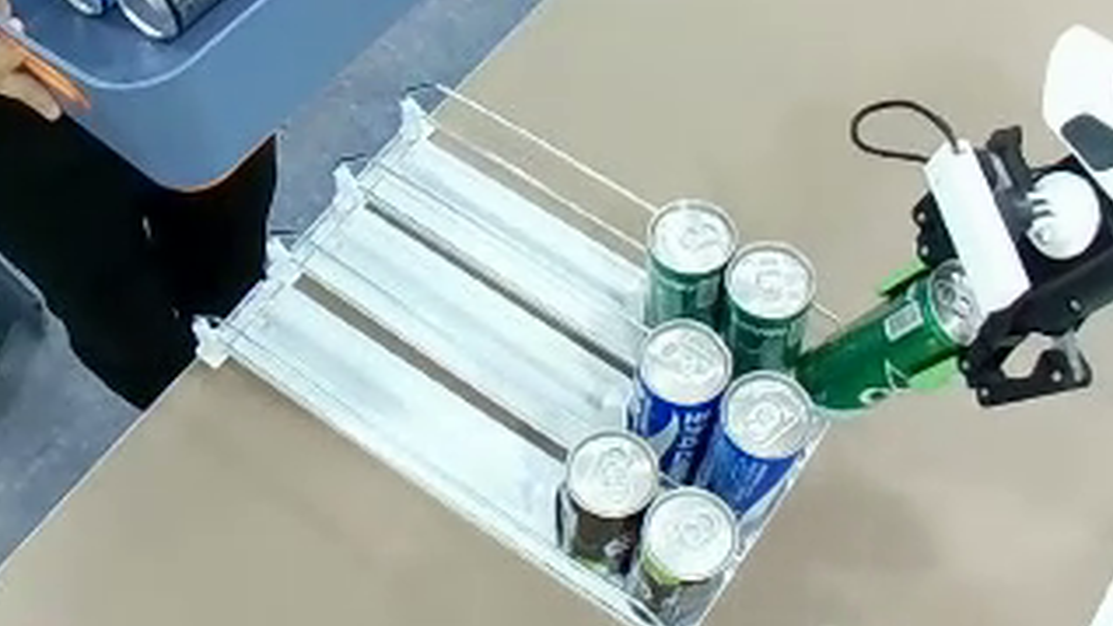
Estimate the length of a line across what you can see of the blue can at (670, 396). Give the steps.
Real size: about 4.6 cm
Edge pixels: (633, 386), (714, 409)
Size in the image = sqrt((714 - 633)^2 + (409 - 386)^2) = 84 px
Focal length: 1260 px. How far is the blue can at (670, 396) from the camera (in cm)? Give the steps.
Distance = focal length * real size / size in the image = 1260 * 4.6 / 84 = 69.0 cm
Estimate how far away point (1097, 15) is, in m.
0.98
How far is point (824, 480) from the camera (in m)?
0.80
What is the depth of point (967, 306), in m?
0.63
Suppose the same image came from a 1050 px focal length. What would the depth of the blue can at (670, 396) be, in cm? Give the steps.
Distance = focal length * real size / size in the image = 1050 * 4.6 / 84 = 57.5 cm
